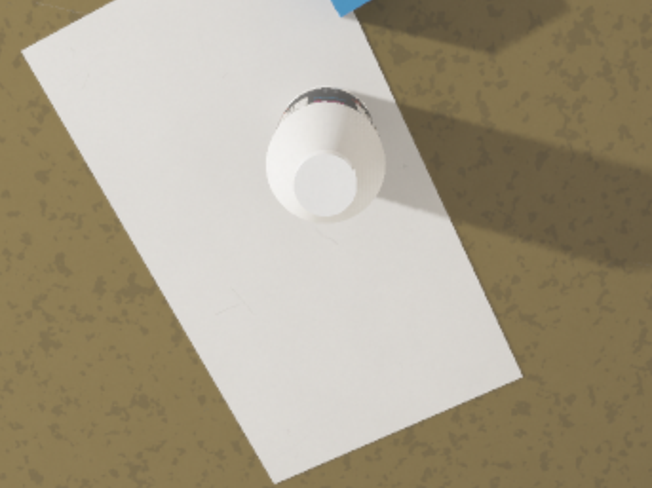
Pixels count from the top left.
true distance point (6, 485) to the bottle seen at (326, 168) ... 41.3 cm
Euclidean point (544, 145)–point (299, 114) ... 20.6 cm
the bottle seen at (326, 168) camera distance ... 38.1 cm
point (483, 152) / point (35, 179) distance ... 30.8 cm
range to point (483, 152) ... 55.2 cm
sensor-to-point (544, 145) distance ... 55.1 cm
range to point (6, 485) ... 62.5 cm
